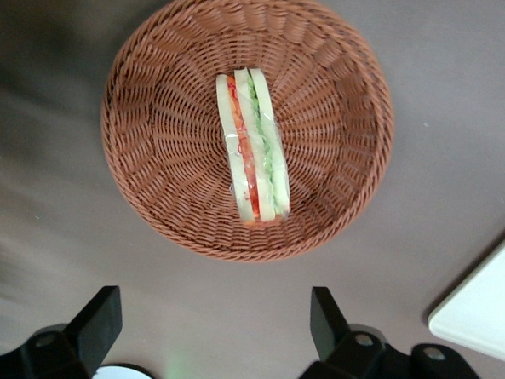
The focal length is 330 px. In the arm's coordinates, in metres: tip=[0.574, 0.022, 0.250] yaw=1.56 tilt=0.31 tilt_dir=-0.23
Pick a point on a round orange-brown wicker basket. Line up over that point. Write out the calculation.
Round orange-brown wicker basket: at (165, 130)
Going straight down, the gripper lands at: (239, 170)
Offset right in the image ≈ -0.091 m
Offset up in the image ≈ 0.007 m
Image right, in the arm's axes = (cos(yaw), sin(yaw)) = (cos(1.56), sin(1.56)) = (0.011, 1.000)
Image up, in the arm's axes = (-sin(yaw), cos(yaw)) = (-1.000, 0.011)
Move = offset right × image right + offset up × image up = -0.091 × (0.011, 1.000) + 0.007 × (-1.000, 0.011) = (-0.008, -0.091) m
New position = tip + move = (0.574, 0.022) + (-0.008, -0.091) = (0.566, -0.069) m
Distance to move = √((-0.008)² + (-0.091)²) = 0.091 m
Lined up already (within 0.02 m)? 0.091 ≥ 0.02, so no
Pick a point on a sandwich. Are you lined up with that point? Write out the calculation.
Sandwich: at (252, 146)
Going straight down, the gripper lands at: (239, 170)
Offset right in the image ≈ 0.011 m
Offset up in the image ≈ 0.017 m
Image right, in the arm's axes = (cos(yaw), sin(yaw)) = (cos(1.56), sin(1.56)) = (0.011, 1.000)
Image up, in the arm's axes = (-sin(yaw), cos(yaw)) = (-1.000, 0.011)
Move = offset right × image right + offset up × image up = 0.011 × (0.011, 1.000) + 0.017 × (-1.000, 0.011) = (-0.017, 0.011) m
New position = tip + move = (0.574, 0.022) + (-0.017, 0.011) = (0.557, 0.033) m
Distance to move = √((-0.017)² + 0.011²) = 0.02025 m
Lined up (within 0.02 m)? 0.02025 ≥ 0.02, so no
